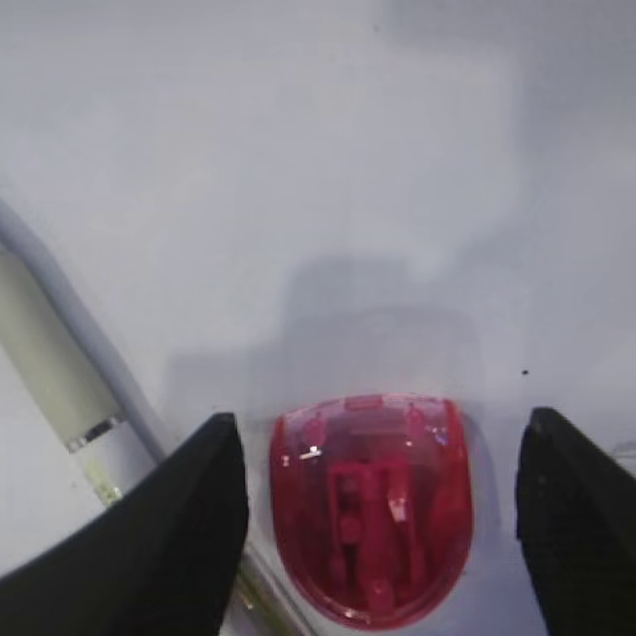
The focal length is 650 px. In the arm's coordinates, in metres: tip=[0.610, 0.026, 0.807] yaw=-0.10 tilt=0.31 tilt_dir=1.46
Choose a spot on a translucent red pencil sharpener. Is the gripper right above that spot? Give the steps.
Translucent red pencil sharpener: pixel (369, 469)
Going straight down, the gripper lands at: (377, 427)
Error right in the picture ~ -0.002 m
Error up in the picture ~ -0.007 m
Picture right, in the arm's axes = (cos(yaw), sin(yaw)) = (cos(-0.10), sin(-0.10)) = (0.995, -0.100)
Picture up, in the arm's axes = (-sin(yaw), cos(yaw)) = (0.100, 0.995)
Move = error right * picture right + error up * picture up = -0.002 * (0.995, -0.100) + (-0.007) * (0.100, 0.995) = (-0.003, -0.007) m
Target = tip + move = (0.610, 0.026) + (-0.003, -0.007) = (0.607, 0.019) m
Distance to move = sqrt((-0.003)**2 + (-0.007)**2) = 0.008 m
Lined up (within 0.02 m)? 0.008 < 0.02, so yes
